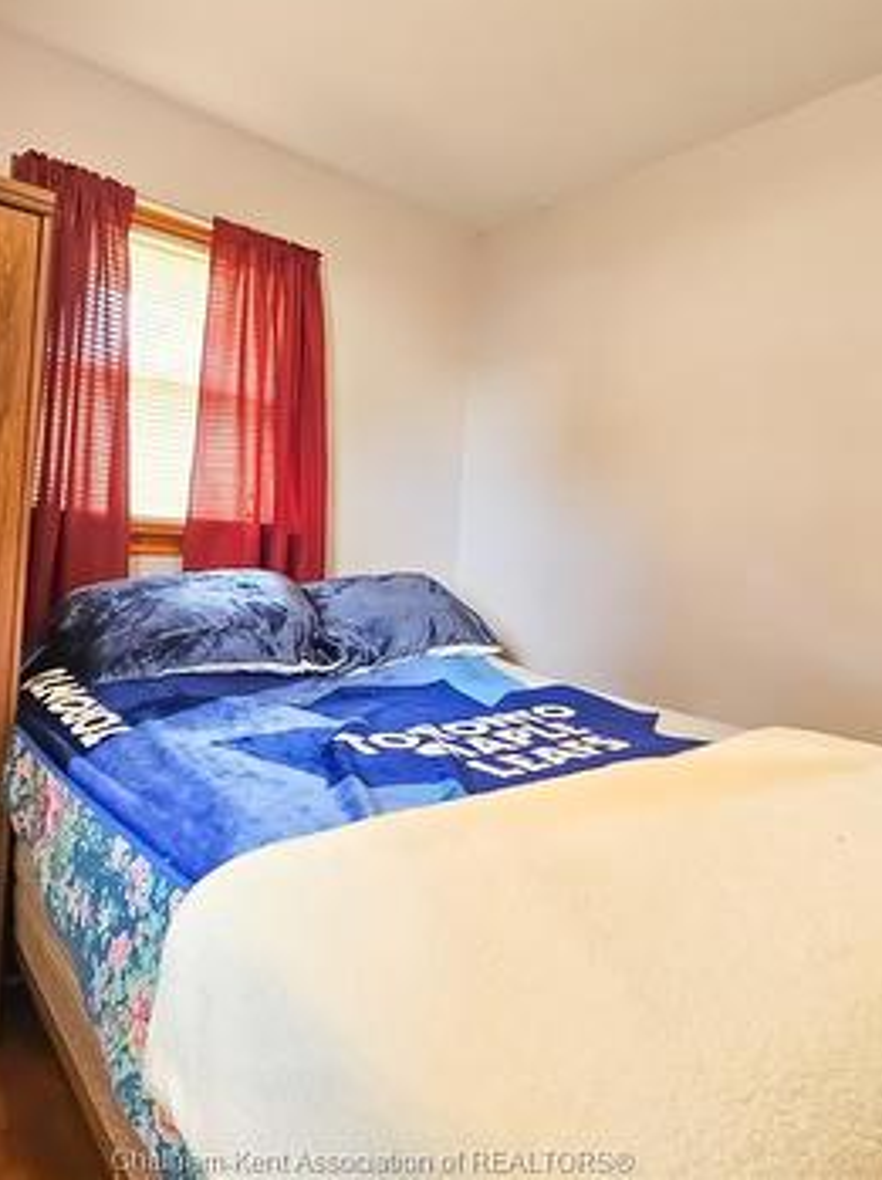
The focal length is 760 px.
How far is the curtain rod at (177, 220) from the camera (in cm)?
236.3
